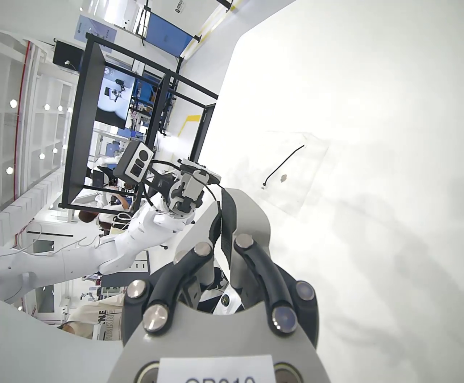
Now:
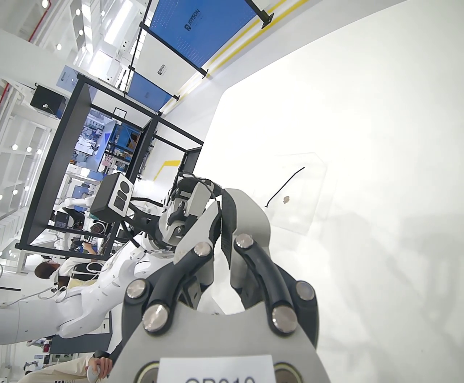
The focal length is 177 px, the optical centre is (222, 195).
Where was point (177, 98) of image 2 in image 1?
[199, 38]
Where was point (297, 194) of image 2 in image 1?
[295, 174]
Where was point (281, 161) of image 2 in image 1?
[284, 135]
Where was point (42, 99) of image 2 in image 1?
[63, 55]
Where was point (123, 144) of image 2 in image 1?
[145, 98]
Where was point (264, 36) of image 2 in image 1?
out of view
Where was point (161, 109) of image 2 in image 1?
[181, 54]
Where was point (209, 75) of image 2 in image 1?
[234, 7]
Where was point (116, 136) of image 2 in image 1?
[139, 90]
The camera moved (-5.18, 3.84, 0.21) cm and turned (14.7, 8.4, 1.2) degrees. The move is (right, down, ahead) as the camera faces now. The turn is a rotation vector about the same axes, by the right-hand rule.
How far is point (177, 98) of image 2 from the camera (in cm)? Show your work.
In image 1: (199, 38)
Lens distortion: too large to triangulate
Depth ≈ 405.4 cm
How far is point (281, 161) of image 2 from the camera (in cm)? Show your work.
In image 1: (284, 135)
Lens distortion: small
Corrected for the turn = (284, 135) rotated by (-14.7, -8.4, -1.2) degrees = (253, 183)
Shift in x = 253 - 281 = -28 px
Pixels from centre = 253 - 222 = 31 px
Depth = (focal length × move right - pixels from centre × move ahead) / shift = (177 × (-5.18) - 31 × 0.21) / (-28) = (-916.86 - 6.51) / (-28) = -923.37 / (-28) = 33.0 cm
